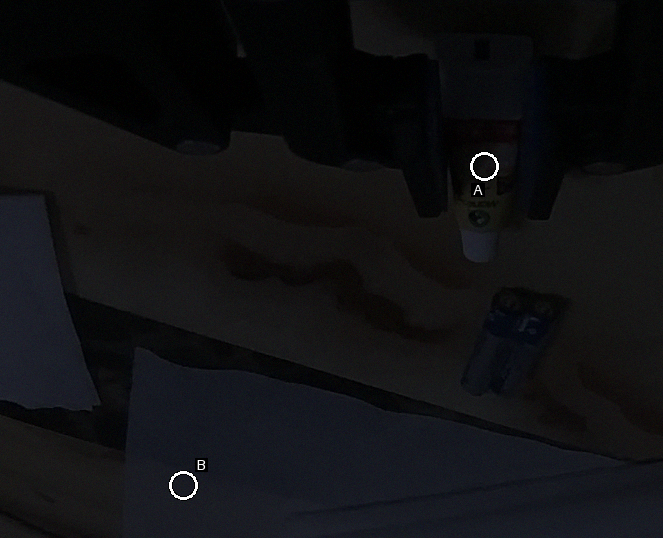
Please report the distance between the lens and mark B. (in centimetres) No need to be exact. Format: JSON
{"value_cm": 34}
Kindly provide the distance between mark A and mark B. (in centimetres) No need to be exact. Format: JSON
{"value_cm": 25}
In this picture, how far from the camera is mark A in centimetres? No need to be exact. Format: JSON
{"value_cm": 13}
